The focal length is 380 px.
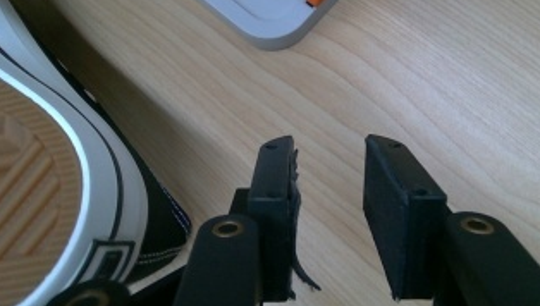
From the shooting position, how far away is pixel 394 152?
9.1cm

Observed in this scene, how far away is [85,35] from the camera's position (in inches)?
8.26

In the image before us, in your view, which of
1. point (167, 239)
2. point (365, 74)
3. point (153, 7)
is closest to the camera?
point (167, 239)

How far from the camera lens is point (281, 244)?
7.8cm

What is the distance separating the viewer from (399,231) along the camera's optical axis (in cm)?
7.5

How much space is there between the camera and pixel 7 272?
11.2 cm

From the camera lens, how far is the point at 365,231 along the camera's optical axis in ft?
0.562

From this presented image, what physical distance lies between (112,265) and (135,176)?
30mm

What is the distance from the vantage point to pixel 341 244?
172mm

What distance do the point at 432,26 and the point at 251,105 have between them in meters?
0.100

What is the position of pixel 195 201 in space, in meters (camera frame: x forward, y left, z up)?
(0.186, 0.036, -0.024)

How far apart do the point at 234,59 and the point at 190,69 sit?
0.95 inches

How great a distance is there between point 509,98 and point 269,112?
0.117 m

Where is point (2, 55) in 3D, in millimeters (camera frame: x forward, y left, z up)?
(143, 97, 36)

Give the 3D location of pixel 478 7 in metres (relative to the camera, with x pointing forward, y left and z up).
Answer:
(0.179, -0.107, 0.074)

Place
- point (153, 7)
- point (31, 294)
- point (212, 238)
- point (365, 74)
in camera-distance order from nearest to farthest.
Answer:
point (212, 238) < point (31, 294) < point (365, 74) < point (153, 7)

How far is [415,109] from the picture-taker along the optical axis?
0.176m

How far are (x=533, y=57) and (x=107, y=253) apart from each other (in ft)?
0.661

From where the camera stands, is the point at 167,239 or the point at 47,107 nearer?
the point at 47,107

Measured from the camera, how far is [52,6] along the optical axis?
21.6 centimetres

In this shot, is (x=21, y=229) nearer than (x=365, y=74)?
Yes

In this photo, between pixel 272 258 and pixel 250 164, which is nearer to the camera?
pixel 272 258

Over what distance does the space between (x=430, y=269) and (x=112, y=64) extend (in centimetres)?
18.8
